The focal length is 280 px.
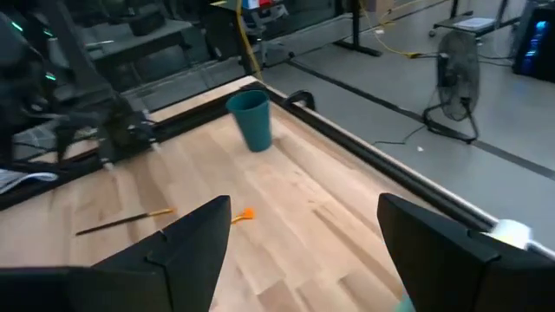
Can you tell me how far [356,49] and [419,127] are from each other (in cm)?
167.3

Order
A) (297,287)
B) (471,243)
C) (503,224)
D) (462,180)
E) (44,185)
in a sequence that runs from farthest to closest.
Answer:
1. (462,180)
2. (44,185)
3. (297,287)
4. (503,224)
5. (471,243)

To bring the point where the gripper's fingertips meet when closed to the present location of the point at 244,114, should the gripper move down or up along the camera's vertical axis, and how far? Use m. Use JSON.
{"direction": "up", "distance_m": 0.094}

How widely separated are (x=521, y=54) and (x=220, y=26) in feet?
9.730

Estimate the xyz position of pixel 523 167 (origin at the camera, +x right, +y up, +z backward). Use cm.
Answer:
(130.9, -6.6, -151.5)

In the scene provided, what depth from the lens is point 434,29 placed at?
3.181 metres

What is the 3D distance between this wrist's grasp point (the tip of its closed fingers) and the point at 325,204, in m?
0.346

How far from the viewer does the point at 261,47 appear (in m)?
3.352

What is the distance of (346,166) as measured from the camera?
0.505 metres

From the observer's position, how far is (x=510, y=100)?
2.013 meters

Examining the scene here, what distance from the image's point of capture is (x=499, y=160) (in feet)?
5.192

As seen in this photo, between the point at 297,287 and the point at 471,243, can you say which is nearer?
the point at 471,243

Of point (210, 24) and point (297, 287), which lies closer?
point (297, 287)

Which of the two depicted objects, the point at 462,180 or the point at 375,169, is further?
the point at 462,180

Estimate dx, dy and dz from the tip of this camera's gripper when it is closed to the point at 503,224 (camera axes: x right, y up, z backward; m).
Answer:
(0.204, -0.048, -0.161)

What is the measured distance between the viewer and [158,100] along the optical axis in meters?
2.976

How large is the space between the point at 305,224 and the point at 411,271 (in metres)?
0.345

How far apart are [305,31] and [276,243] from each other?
419.4 cm

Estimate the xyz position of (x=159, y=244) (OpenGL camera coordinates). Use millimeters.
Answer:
(-29, -21, -66)

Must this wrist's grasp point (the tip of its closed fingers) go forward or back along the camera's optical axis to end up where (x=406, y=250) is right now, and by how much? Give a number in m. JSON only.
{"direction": "back", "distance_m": 0.022}

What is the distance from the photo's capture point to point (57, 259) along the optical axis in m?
0.445

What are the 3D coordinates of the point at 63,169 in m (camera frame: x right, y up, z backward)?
(-0.475, -0.030, -0.602)

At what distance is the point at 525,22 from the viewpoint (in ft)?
7.278

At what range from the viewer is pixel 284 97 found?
28.53 inches

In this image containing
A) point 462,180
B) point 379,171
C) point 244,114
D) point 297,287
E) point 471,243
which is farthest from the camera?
point 462,180

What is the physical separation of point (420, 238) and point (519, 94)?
2.661 m

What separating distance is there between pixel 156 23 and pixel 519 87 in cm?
251.5
